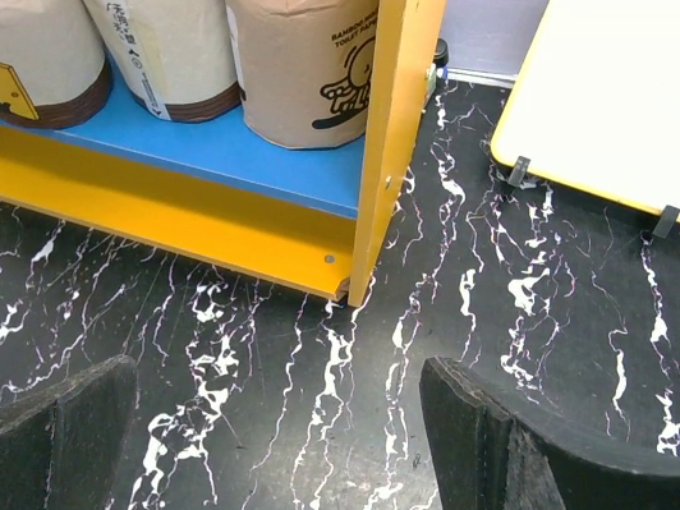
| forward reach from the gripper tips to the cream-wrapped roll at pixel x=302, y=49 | 0.224 m. |
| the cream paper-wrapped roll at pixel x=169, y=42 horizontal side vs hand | Left. |
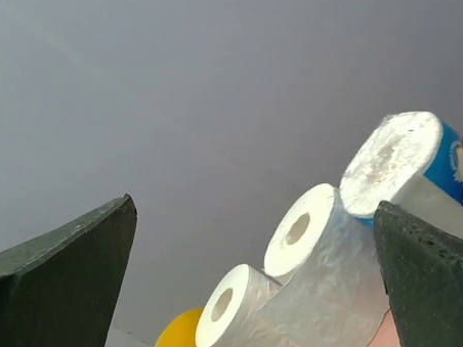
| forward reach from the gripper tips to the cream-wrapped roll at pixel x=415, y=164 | 0.086 m. |
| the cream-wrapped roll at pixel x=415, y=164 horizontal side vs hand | Right. |
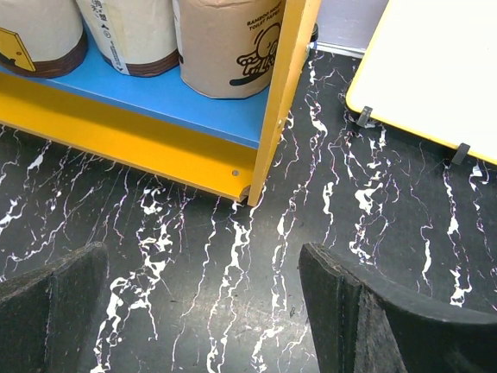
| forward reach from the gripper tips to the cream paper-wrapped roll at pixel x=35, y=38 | 0.249 m. |
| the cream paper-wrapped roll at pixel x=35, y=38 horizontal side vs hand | Left. |
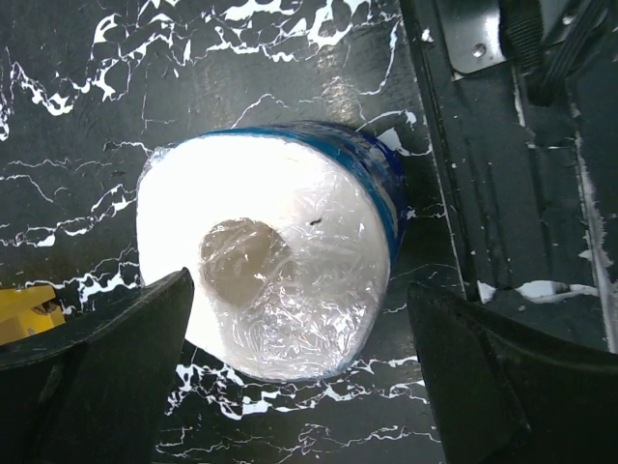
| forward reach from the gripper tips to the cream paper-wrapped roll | 0.009 m. |
